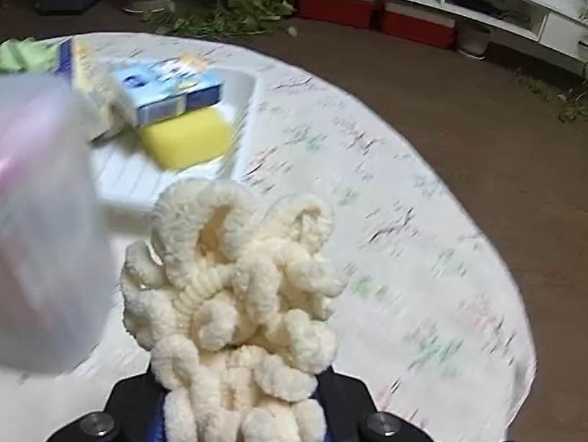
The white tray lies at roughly 32 cm from the camera.
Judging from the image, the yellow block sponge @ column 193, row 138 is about 7 cm long.
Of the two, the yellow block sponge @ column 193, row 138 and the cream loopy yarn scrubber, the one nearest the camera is the cream loopy yarn scrubber.
